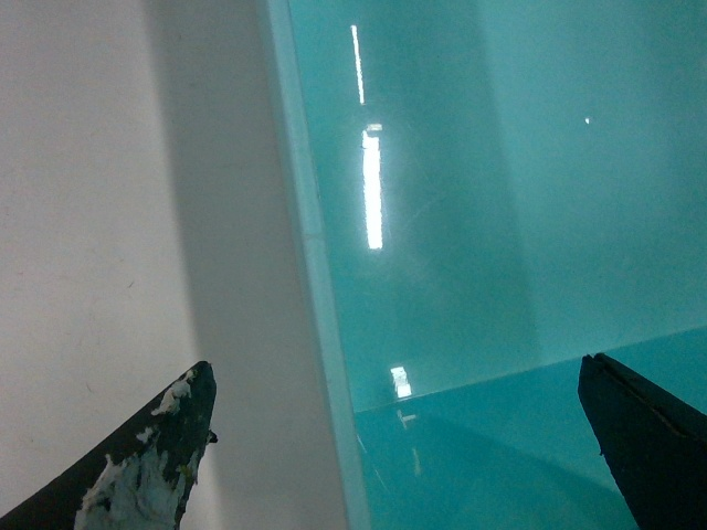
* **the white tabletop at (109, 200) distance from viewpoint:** 0.16 meters
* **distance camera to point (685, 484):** 0.07 meters
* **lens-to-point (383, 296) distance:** 0.18 meters
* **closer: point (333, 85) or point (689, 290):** point (333, 85)
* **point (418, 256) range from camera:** 0.18 meters
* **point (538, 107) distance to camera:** 0.20 meters
